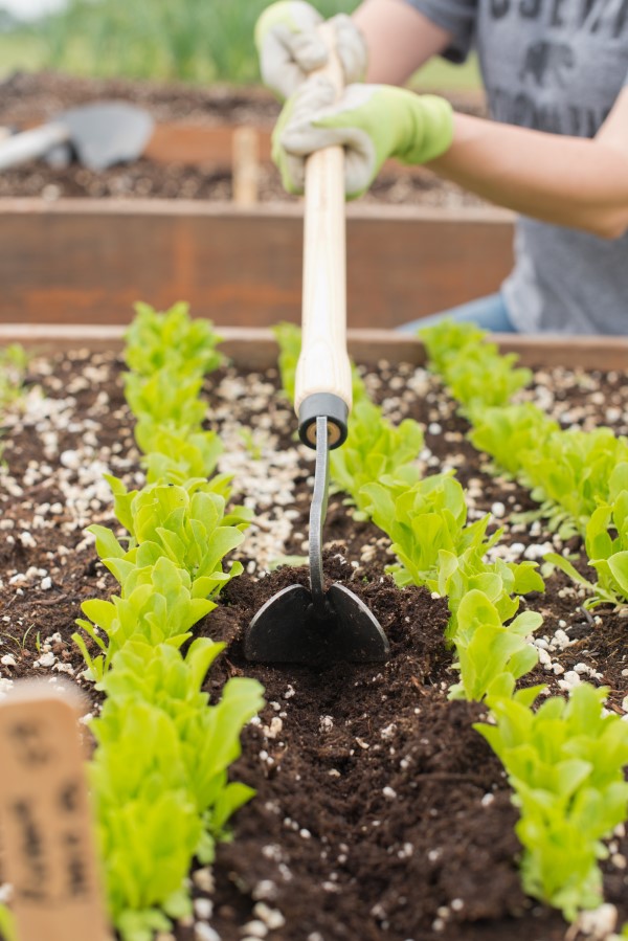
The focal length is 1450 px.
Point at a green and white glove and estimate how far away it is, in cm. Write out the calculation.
Location: (360, 131)
Edge pixels: (272, 139), (452, 122)
Size in the image = sqrt((452 - 272)^2 + (139 - 122)^2) = 181 px
Real size ≈ 18.9 cm
Distance = focal length * real size / size in the image = 1450 * 18.9 / 181 = 151.4 cm
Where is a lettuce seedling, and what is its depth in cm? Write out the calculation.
Location: (191, 717)
Edge pixels: (142, 642), (241, 805)
Size in the image = sqrt((241 - 142)^2 + (805 - 642)^2) = 191 px
Real size ≈ 12.6 cm
Distance = focal length * real size / size in the image = 1450 * 12.6 / 191 = 95.7 cm
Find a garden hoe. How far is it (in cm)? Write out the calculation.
Location: (322, 430)
Edge pixels: (317, 661), (328, 32)
Size in the image = sqrt((328 - 317)^2 + (661 - 32)^2) = 629 px
Real size ≈ 49.7 cm
Distance = focal length * real size / size in the image = 1450 * 49.7 / 629 = 114.6 cm
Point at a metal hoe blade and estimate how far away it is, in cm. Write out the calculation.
Location: (315, 607)
Edge pixels: (313, 664), (323, 417)
Size in the image = sqrt((323 - 313)^2 + (664 - 417)^2) = 247 px
Real size ≈ 19.4 cm
Distance = focal length * real size / size in the image = 1450 * 19.4 / 247 = 113.9 cm
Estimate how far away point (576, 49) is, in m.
1.684
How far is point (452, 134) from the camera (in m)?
1.542
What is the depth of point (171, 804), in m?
0.894
